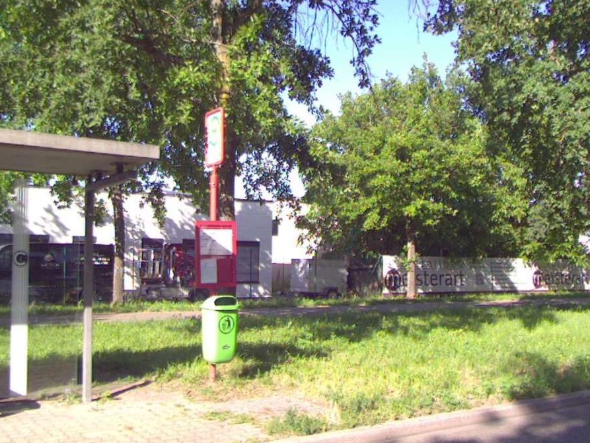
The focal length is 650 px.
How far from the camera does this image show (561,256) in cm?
3634

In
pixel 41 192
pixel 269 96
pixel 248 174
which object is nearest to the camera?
pixel 269 96

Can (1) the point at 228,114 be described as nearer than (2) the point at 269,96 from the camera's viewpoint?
No

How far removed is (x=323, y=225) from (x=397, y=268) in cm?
468

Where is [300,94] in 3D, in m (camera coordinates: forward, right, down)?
(8.16, 0.05, -1.50)

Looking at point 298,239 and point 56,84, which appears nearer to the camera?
point 56,84

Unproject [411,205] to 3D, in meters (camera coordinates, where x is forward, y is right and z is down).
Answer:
(27.40, 4.74, -0.60)

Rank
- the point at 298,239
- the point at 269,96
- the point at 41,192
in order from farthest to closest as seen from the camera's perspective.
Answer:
the point at 298,239, the point at 41,192, the point at 269,96

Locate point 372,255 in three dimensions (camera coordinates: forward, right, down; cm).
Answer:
(3368, 391, 167)

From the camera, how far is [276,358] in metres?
8.70

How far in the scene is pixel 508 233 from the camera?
1479 inches

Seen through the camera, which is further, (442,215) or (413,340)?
(442,215)

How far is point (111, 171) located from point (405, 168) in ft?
68.4

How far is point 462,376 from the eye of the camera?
8.35 m

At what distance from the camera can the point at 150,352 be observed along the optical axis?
29.1ft

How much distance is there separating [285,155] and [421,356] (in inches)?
167

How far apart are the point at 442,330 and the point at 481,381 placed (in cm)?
513

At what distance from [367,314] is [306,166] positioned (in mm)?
5387

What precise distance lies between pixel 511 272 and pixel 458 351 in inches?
986

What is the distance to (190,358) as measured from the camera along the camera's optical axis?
8.19 meters

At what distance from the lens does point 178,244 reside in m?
25.7

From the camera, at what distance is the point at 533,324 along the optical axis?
13506 millimetres

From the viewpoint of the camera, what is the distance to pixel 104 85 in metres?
6.85
